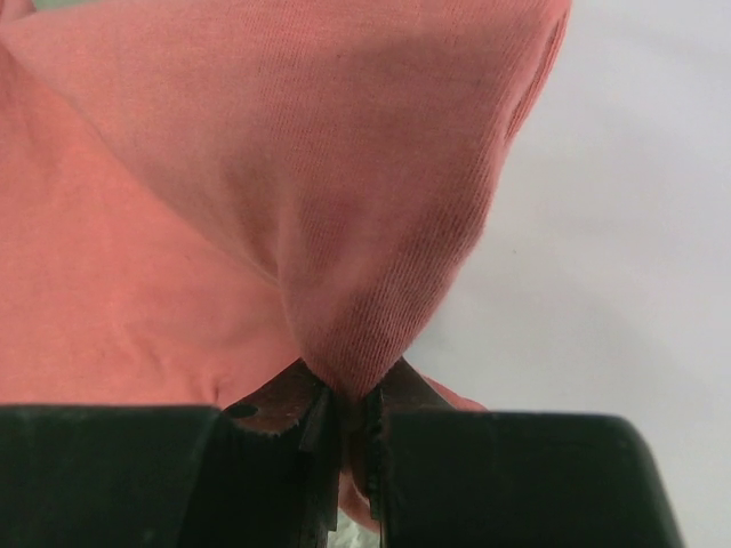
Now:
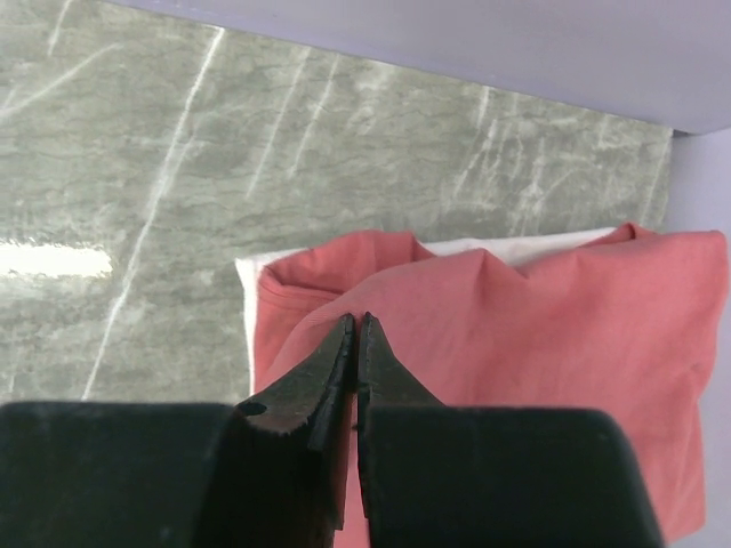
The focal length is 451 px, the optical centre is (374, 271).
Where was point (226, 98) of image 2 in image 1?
out of view
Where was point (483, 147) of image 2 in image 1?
out of view
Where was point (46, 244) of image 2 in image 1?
out of view
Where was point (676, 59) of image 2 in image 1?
out of view
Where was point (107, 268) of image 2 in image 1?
out of view
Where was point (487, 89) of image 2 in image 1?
out of view
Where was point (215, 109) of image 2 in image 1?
out of view
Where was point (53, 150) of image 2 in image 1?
out of view
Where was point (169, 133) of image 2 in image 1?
out of view
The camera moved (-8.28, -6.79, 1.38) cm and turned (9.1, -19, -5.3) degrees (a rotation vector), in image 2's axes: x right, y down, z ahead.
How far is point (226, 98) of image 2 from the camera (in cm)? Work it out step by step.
Match in image 1: out of view, so can't triangulate
Depth ≈ 23.7 cm
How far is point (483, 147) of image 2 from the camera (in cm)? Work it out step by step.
Match in image 1: out of view, so can't triangulate
Depth ≈ 28.7 cm
